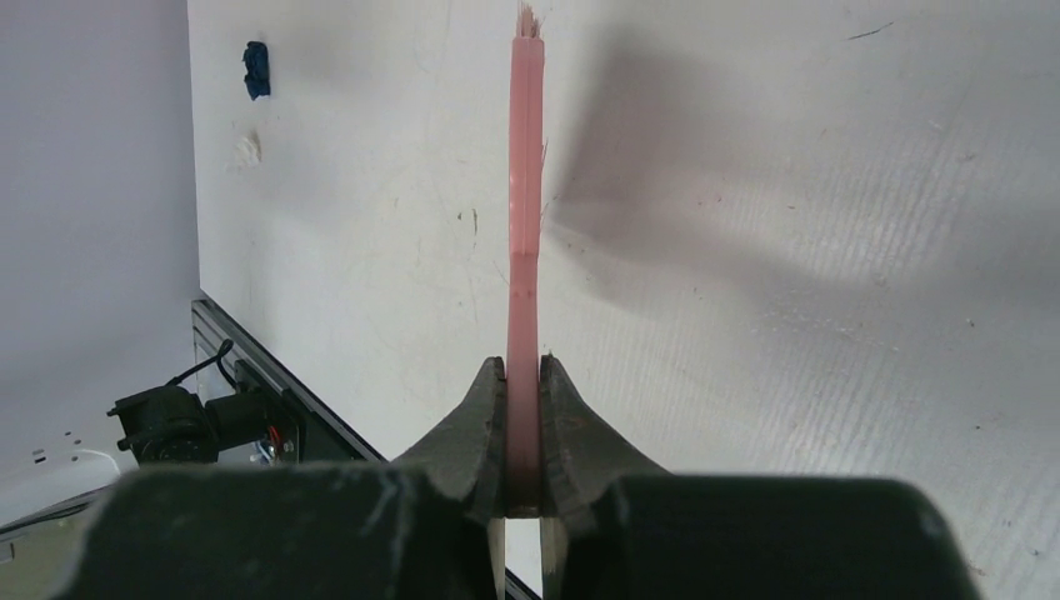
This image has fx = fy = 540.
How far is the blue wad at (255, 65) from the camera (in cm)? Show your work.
True size: about 5.8 cm
Endpoints: (253, 41), (259, 98)
Size in pixels = sqrt((259 - 253)^2 + (98 - 41)^2) = 57 px
Distance = focal length * true size / size in pixels = 540 * 5.8 / 57 = 54.9 cm
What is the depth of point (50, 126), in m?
0.67
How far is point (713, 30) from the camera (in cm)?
23.2
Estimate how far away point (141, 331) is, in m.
0.82
